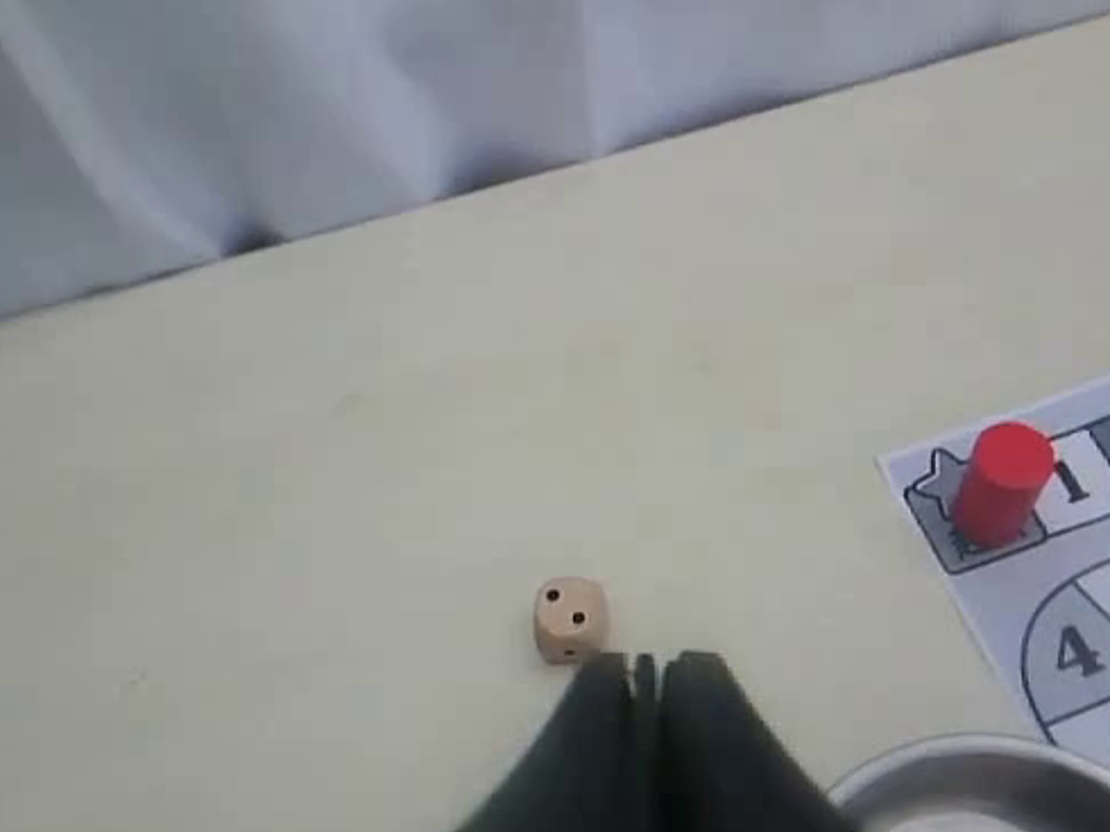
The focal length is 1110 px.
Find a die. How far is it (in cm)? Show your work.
Location: (569, 617)
Opposite edges: (570, 576), (570, 663)
Span in pixels = 663 - 576 = 87 px
True span: about 3.8 cm
Distance = focal length * true span / span in pixels = 1110 * 3.8 / 87 = 48.5 cm
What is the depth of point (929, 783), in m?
0.441
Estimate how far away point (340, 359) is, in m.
0.588
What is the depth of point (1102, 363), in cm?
56.8
